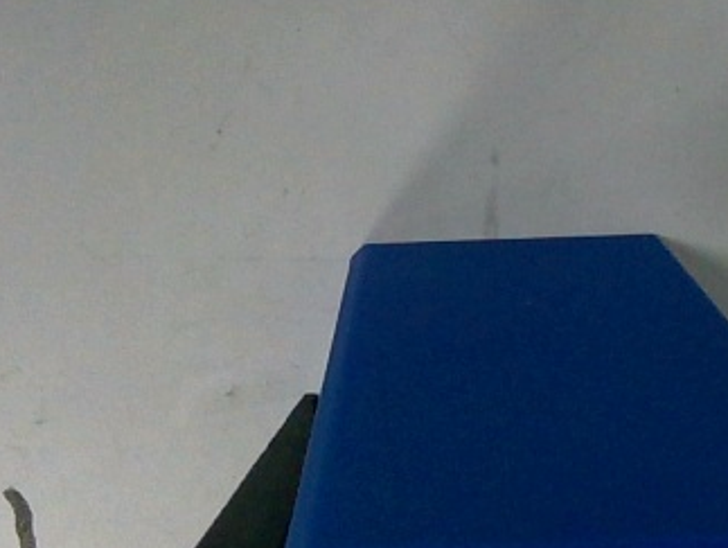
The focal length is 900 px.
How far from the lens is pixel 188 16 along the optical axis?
119mm

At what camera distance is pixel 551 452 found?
0.071 m

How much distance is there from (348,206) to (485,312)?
3.4cm

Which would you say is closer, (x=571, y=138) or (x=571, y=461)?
(x=571, y=461)

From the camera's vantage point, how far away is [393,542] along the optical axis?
0.063m

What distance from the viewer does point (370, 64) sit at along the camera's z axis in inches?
4.71

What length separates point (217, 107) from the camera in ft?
0.402

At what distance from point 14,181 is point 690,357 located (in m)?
0.093

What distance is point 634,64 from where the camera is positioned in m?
0.118

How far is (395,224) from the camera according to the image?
0.127 meters

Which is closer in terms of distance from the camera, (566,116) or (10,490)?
(566,116)

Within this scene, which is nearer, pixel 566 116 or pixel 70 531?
pixel 566 116

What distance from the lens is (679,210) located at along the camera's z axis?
0.125 m

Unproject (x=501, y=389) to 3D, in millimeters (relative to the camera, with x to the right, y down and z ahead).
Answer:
(13, 10, 82)

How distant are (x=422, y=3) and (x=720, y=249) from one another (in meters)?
0.055

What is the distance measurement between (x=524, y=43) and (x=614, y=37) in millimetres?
12

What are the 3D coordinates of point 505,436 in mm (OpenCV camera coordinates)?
(12, 13, 74)

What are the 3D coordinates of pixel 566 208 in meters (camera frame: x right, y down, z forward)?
(0.029, -0.009, 0.125)

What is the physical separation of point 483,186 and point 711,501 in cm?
6.7

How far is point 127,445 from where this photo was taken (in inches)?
5.56

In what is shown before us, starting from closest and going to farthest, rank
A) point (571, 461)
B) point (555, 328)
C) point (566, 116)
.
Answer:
point (571, 461)
point (555, 328)
point (566, 116)

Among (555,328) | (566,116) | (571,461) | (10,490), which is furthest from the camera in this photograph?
(10,490)
